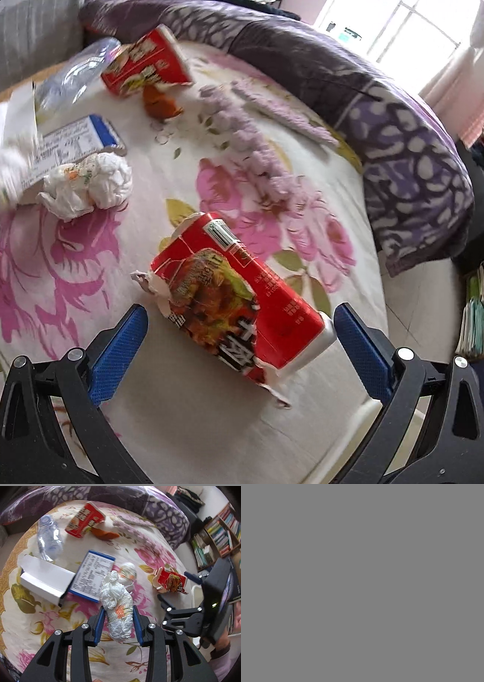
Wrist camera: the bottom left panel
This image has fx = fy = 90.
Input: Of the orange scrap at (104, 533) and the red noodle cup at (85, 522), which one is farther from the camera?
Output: the orange scrap
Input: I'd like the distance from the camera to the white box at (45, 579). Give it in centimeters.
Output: 12.3 cm
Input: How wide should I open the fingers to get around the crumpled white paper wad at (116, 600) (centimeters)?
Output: 3.4 cm
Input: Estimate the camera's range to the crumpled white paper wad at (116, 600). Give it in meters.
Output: 0.105 m
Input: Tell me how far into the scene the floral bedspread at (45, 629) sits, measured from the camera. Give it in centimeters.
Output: 12.1 cm
